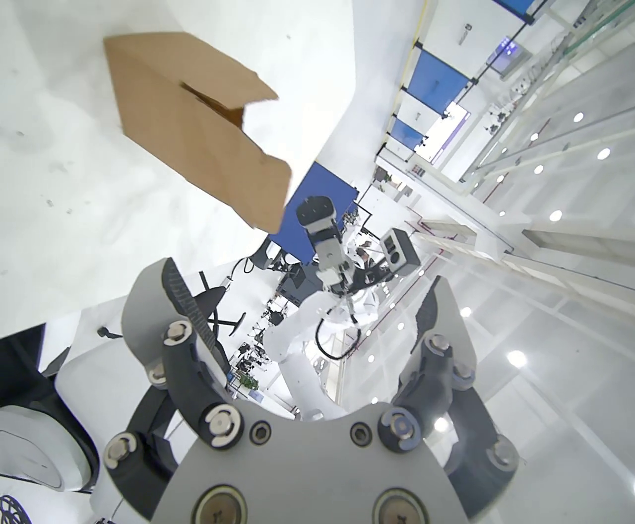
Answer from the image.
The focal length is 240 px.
Quick sanity check: the surface at [282, 43] more than 0.18 m out from the camera?
Yep
does the surface at [155, 188] exceed 0.2 m in distance from the camera
Yep
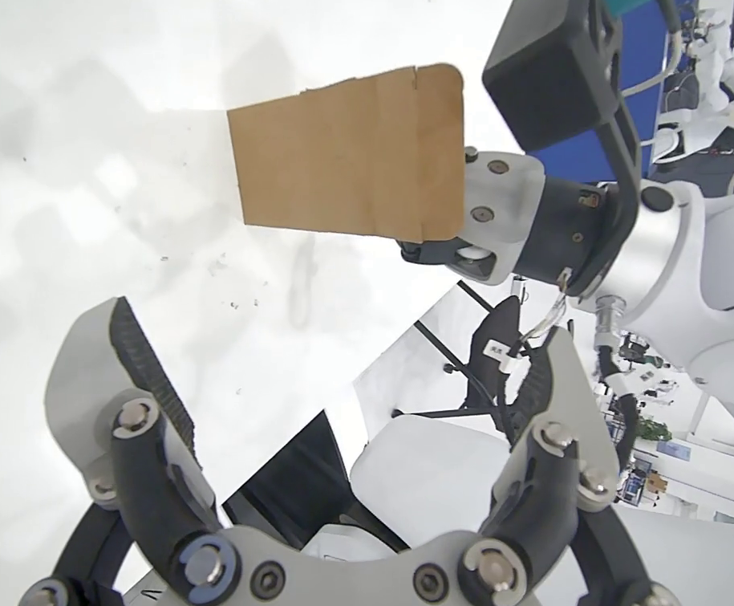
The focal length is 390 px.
Quick sanity check: the surface at [176, 198] more than 0.11 m out from the camera?
Yep
does the surface at [715, 447] exceed 10 m in distance from the camera
Nope
